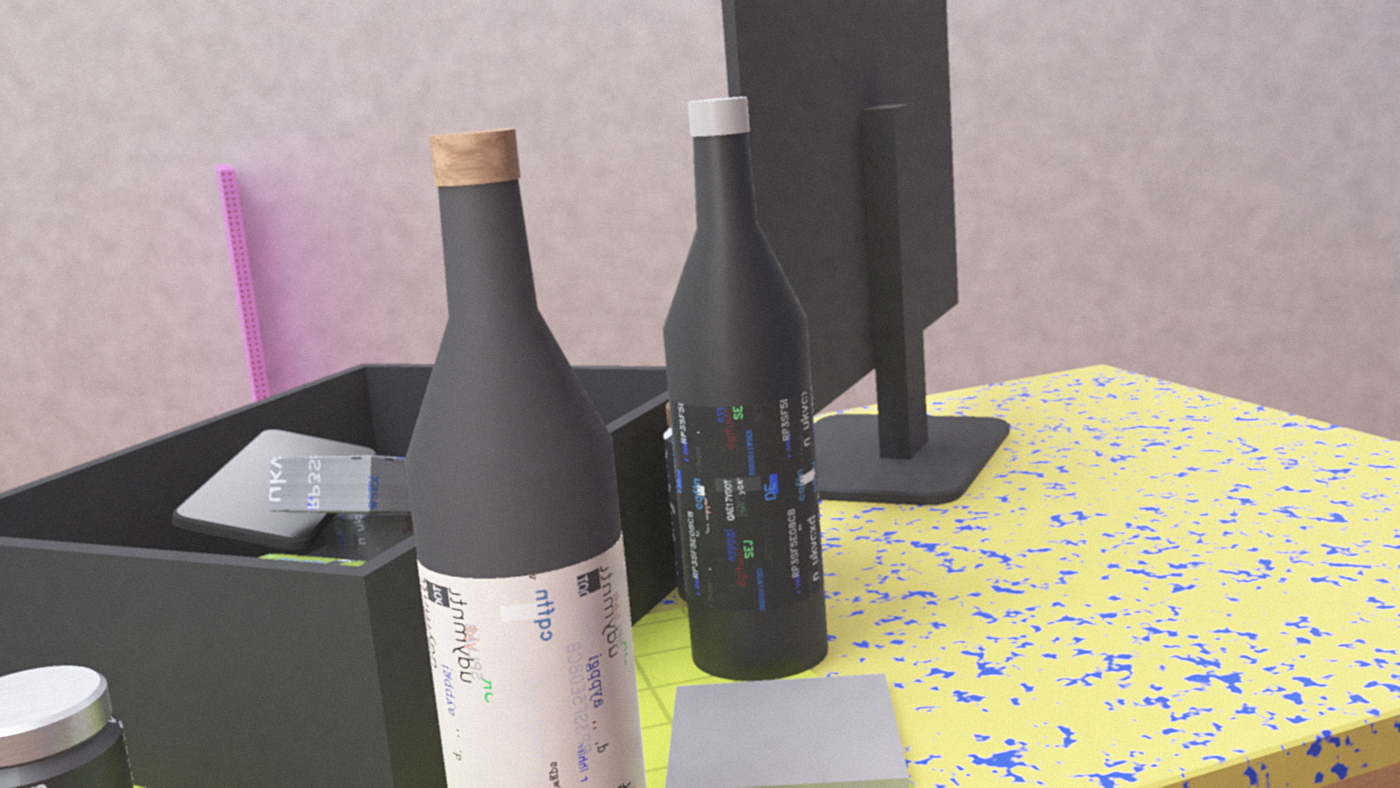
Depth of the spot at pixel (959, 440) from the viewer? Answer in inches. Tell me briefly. Somewhere near 44.1 inches.
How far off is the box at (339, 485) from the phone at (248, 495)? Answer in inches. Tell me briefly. Estimated: 3.7 inches.
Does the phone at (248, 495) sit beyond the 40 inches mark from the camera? no
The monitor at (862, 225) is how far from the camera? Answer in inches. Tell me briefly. Around 41.0 inches.
